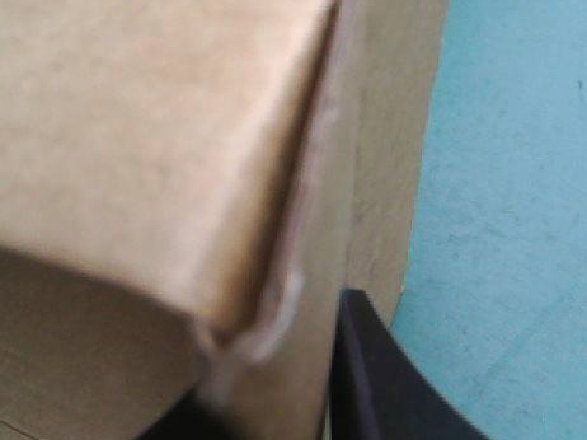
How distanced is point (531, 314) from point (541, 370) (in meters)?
0.02

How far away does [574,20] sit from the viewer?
25.3 centimetres

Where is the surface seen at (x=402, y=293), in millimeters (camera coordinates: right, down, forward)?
(39, 26, 227)

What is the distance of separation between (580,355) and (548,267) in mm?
30

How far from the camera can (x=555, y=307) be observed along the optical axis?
220 mm

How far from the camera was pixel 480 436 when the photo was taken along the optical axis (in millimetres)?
76

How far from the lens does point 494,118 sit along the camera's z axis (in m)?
0.24

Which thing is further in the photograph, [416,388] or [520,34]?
[520,34]

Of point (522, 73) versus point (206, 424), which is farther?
point (522, 73)

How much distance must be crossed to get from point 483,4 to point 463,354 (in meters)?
0.14

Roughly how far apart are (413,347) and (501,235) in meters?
0.05

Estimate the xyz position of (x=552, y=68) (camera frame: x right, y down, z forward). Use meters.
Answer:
(0.104, -0.061, 0.248)

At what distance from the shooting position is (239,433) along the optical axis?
0.244ft

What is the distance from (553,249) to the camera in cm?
22.6

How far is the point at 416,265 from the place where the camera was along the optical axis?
23.2cm

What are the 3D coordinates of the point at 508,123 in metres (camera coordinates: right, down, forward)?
(0.084, -0.038, 0.243)

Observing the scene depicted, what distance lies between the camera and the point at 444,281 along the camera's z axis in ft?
0.75

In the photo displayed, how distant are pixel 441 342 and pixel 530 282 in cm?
3.8

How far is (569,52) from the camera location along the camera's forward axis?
248 mm

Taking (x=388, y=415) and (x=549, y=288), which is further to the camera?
(x=549, y=288)

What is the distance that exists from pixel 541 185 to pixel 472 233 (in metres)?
0.03
